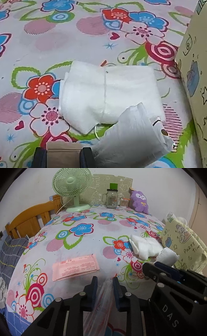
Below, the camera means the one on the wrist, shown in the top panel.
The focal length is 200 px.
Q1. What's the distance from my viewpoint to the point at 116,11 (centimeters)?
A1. 35.0 cm

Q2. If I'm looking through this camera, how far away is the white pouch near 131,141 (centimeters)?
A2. 10.9 cm

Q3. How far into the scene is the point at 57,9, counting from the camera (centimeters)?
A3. 35.3 cm

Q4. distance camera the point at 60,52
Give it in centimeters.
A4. 24.8 cm

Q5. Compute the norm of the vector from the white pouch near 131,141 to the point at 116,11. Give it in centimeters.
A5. 29.3 cm

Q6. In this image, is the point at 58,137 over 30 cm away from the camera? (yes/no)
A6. no

